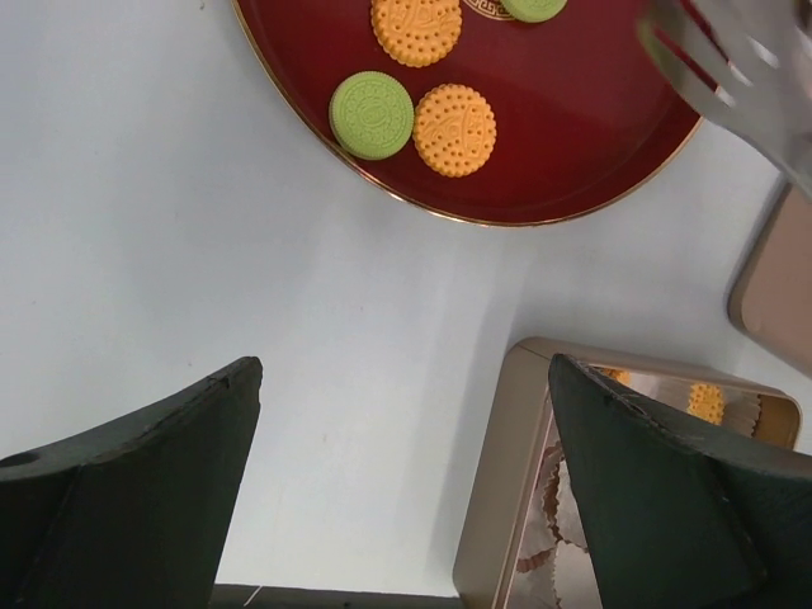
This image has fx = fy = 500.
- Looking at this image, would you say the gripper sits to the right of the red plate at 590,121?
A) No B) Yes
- A
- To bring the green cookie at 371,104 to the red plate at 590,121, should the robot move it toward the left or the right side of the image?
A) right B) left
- A
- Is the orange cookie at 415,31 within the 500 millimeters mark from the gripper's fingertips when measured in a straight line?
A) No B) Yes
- B
